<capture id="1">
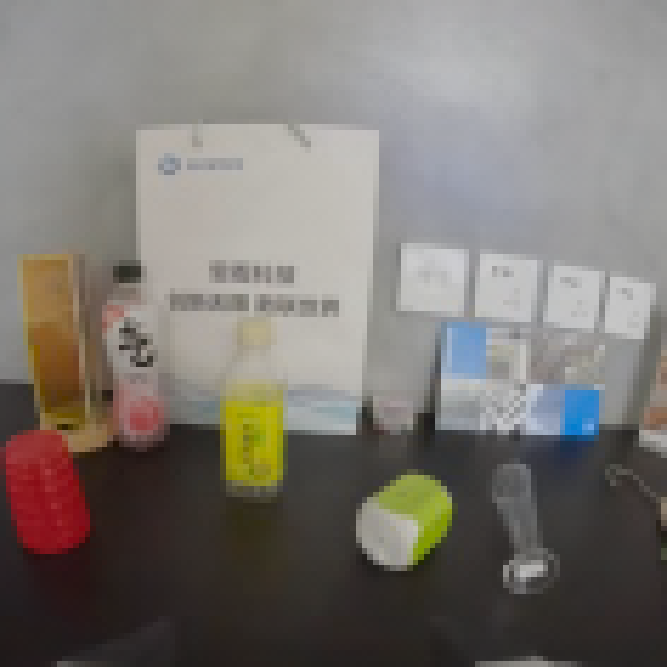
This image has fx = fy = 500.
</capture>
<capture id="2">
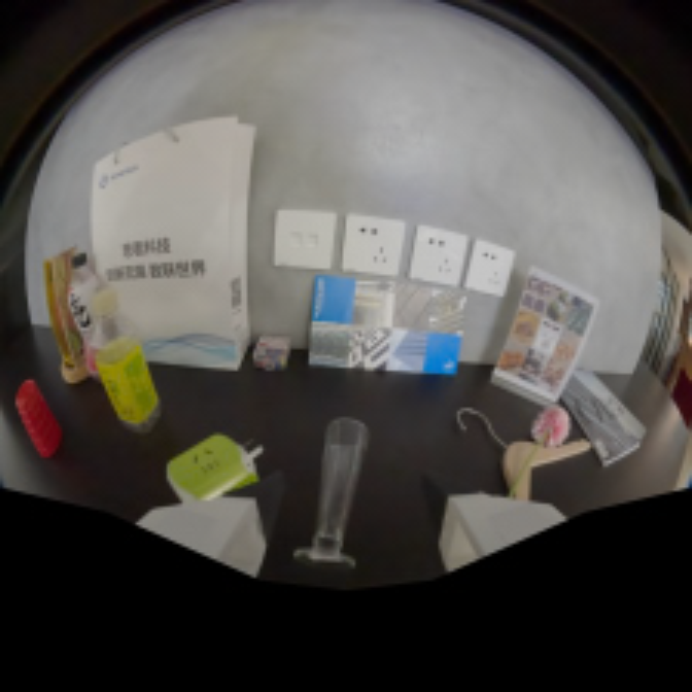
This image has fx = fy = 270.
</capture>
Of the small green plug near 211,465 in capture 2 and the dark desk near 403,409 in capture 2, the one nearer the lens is the small green plug.
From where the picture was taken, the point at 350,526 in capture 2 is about 20.1 centimeters away.
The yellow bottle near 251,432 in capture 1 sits 42.3 centimeters from the camera.
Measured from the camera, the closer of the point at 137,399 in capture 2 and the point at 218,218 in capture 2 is the point at 137,399 in capture 2.
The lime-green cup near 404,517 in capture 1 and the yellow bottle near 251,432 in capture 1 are 15.4 centimeters apart.
